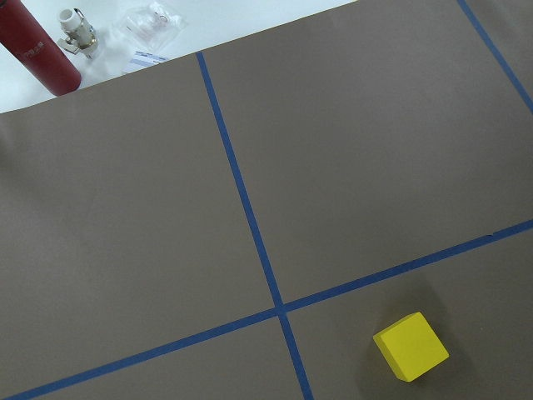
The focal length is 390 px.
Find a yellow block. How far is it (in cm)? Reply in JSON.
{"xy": [410, 345], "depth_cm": 39.0}
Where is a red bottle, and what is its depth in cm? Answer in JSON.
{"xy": [37, 52], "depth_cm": 61.4}
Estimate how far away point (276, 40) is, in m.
0.588
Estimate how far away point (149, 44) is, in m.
0.720
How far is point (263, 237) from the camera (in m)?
0.490
